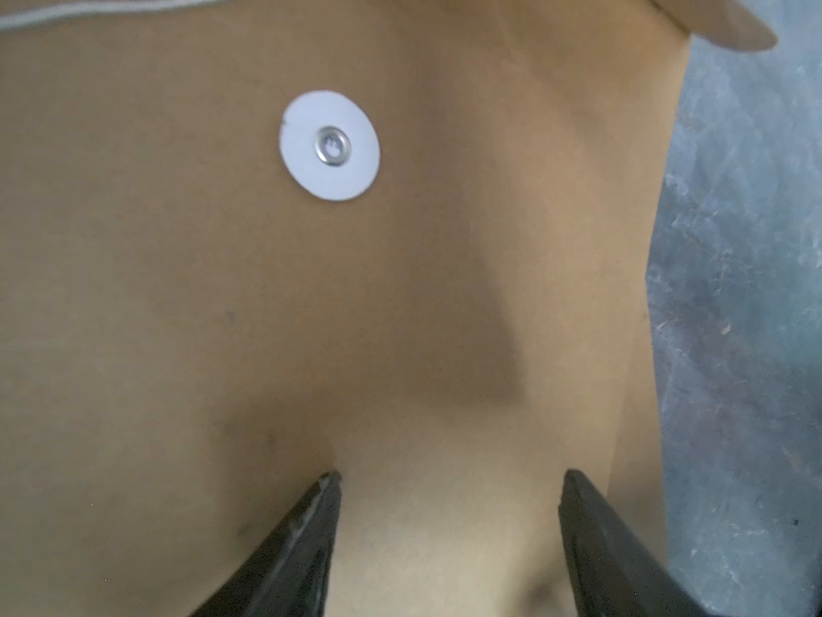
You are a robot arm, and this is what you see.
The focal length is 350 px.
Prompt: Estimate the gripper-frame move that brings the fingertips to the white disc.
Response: 0.030 metres left / 0.083 metres up / 0.032 metres forward.

